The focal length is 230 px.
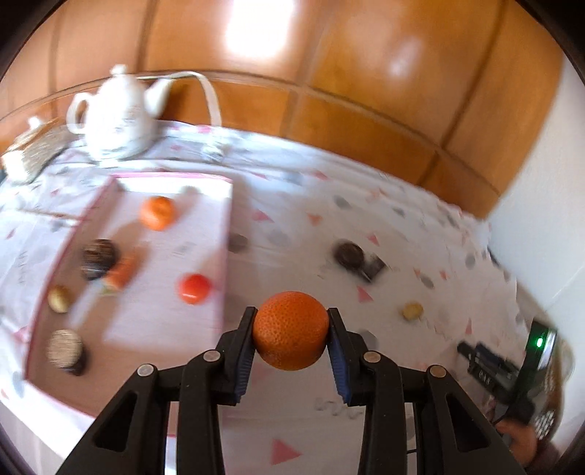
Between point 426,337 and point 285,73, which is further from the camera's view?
point 285,73

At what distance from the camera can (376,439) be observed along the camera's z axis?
0.127 feet

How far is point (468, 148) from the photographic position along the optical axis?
42.0 centimetres

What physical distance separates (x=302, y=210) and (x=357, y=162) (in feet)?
0.855

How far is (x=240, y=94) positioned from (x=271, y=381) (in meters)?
0.494

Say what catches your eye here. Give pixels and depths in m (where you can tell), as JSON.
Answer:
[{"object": "red tomato-like fruit", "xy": [194, 288], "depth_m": 0.179}, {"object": "small tan ball", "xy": [411, 311], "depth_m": 0.247}, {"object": "patterned cloth", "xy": [364, 227], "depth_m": 0.362}, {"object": "white teapot", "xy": [114, 119]}, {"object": "shallow pink-edged box", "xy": [223, 233], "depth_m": 0.220}, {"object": "dark round fruit", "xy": [98, 258], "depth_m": 0.161}]

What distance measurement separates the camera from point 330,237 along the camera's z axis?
316 millimetres

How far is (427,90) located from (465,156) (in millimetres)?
229

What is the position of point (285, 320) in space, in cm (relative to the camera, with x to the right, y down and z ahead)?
(-0.2, 2.8, 9.1)

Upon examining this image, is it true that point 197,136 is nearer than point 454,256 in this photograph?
No

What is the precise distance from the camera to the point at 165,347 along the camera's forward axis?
0.156 m

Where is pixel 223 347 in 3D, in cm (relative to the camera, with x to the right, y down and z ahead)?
(-2.7, 3.7, 8.1)

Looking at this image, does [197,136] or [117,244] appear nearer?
[117,244]

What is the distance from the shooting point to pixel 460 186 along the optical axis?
513 mm

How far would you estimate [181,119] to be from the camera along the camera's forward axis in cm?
39.8

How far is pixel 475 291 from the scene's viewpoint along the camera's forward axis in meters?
0.344

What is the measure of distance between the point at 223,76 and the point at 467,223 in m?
0.724

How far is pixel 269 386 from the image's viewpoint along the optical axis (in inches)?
6.43
